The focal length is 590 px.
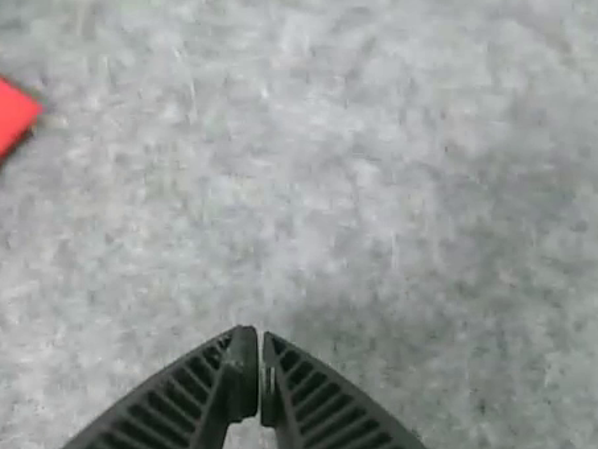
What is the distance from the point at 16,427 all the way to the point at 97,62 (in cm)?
10.9

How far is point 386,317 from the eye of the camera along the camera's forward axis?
16.6 cm

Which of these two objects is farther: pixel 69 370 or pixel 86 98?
pixel 86 98

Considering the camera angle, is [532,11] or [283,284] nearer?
[283,284]

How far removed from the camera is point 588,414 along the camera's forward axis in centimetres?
16.0

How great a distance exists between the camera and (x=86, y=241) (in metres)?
0.169

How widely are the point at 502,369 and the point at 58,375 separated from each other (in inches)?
4.71

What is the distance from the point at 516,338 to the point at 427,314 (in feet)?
0.084

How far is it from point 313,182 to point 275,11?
0.201ft

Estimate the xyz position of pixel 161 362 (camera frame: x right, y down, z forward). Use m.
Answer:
(-0.037, 0.037, 0.159)

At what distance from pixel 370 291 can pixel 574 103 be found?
92mm

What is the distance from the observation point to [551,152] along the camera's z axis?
7.31 inches

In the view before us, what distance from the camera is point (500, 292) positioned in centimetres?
17.0

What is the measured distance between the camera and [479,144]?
0.609 feet

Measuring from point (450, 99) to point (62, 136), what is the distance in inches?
4.71

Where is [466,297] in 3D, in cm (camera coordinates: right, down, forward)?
(4.8, 2.1, 16.9)

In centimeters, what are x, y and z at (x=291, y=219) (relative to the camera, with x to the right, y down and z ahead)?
(-0.2, -0.1, 17.4)

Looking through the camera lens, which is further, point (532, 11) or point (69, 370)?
point (532, 11)

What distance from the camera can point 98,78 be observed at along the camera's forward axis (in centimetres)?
18.6

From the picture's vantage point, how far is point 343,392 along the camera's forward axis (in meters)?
0.105

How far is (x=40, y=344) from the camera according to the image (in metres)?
0.158
